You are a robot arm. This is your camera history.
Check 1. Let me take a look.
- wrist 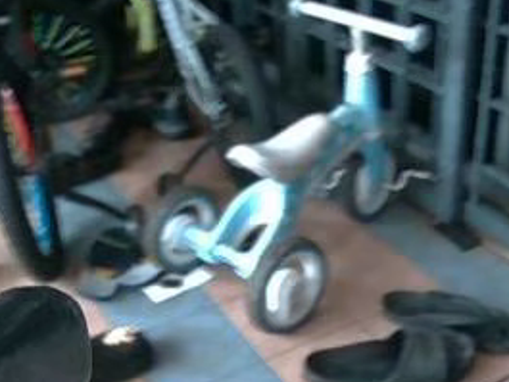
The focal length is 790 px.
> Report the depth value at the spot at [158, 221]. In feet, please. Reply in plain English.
Looking through the camera, the spot at [158, 221] is about 4.8ft away.
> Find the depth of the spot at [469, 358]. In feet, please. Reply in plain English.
The picture puts the spot at [469, 358] at a depth of 4.0ft.
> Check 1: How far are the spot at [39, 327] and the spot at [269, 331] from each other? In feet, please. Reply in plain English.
The real-world distance between the spot at [39, 327] and the spot at [269, 331] is approximately 4.1ft.
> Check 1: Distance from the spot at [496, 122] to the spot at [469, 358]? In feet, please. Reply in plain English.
From the spot at [469, 358] to the spot at [496, 122] it is 1.5ft.
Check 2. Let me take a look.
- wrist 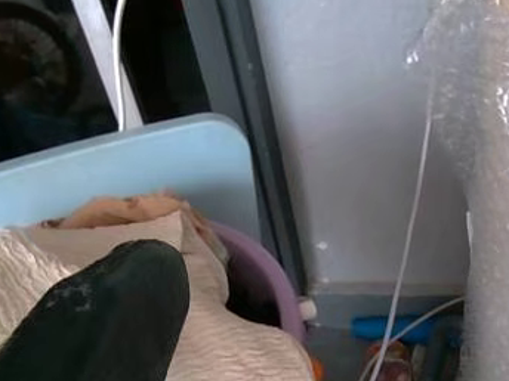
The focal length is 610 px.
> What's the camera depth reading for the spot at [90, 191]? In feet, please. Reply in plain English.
Looking through the camera, the spot at [90, 191] is about 1.8ft away.
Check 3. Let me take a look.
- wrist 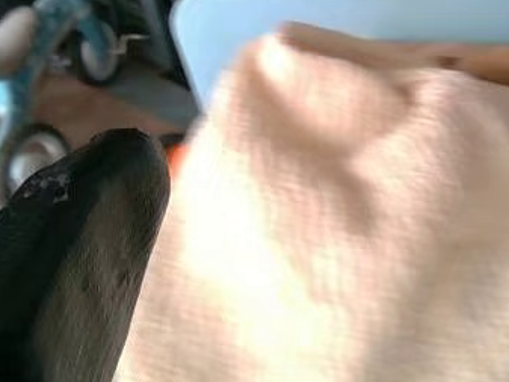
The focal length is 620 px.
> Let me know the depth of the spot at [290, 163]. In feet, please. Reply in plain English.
In this image, the depth of the spot at [290, 163] is roughly 0.7ft.
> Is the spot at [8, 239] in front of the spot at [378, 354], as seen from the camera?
yes
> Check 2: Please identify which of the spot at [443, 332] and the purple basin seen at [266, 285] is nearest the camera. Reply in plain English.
Between the spot at [443, 332] and the purple basin seen at [266, 285], the one that comes first in depth is the purple basin seen at [266, 285].
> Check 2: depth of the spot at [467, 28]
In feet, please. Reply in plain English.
The scene depth at the spot at [467, 28] is 1.0ft.
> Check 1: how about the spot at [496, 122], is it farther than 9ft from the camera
no
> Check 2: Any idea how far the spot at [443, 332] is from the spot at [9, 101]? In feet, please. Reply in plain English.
Measured point to point, the spot at [443, 332] and the spot at [9, 101] are 2.9ft apart.
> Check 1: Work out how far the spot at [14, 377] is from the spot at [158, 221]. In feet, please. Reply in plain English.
Taking depth into account, the spot at [14, 377] and the spot at [158, 221] are 4.6ft apart.
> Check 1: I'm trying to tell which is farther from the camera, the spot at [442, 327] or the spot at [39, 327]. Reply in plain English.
Of the two, the spot at [442, 327] and the spot at [39, 327], the farther is the spot at [442, 327].
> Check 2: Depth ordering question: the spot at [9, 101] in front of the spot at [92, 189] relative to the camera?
no
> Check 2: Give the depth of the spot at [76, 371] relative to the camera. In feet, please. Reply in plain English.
Seen from the camera, the spot at [76, 371] lies at a depth of 0.2ft.
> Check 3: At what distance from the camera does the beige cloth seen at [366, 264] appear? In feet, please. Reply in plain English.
Along the camera's viewing axis, the beige cloth seen at [366, 264] is 0.6ft out.
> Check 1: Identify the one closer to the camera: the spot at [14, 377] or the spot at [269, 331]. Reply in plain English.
Of the two, the spot at [14, 377] and the spot at [269, 331], the one nearest the camera is the spot at [14, 377].
